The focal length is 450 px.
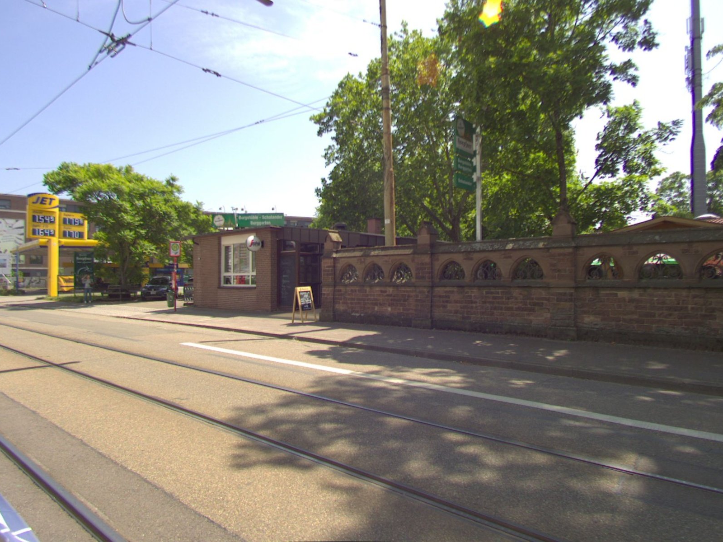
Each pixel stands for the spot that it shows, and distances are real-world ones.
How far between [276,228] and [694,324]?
15.3 m

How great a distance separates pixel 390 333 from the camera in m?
12.7

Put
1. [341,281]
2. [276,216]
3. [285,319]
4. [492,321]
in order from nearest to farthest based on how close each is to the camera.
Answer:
[492,321] < [341,281] < [285,319] < [276,216]

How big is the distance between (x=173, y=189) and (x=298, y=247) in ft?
61.5

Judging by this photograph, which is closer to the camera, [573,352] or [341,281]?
[573,352]

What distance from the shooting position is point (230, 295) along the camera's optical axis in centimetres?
1960

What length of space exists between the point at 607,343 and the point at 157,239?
88.3 feet

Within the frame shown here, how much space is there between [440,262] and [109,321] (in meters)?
15.3

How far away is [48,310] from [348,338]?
2399cm

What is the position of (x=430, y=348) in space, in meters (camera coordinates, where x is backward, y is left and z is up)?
(-10.29, -1.56, -1.71)

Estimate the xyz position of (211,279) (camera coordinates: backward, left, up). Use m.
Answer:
(-20.43, 6.89, -0.40)

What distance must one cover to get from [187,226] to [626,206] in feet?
90.4

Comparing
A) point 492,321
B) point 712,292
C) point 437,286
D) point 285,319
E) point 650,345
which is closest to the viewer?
point 712,292

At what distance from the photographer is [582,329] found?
9.91 metres

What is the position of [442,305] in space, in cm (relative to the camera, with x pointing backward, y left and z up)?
(-1192, -210, -88)

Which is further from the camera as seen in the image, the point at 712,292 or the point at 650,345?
the point at 650,345

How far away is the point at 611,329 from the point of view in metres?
9.56

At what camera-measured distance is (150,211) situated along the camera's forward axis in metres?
27.9

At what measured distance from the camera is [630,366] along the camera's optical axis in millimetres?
8133

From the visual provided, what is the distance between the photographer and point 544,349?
9.79m

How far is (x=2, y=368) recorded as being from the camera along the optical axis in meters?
7.97

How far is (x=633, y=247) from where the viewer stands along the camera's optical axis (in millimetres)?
9321

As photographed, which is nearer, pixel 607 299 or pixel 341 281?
pixel 607 299
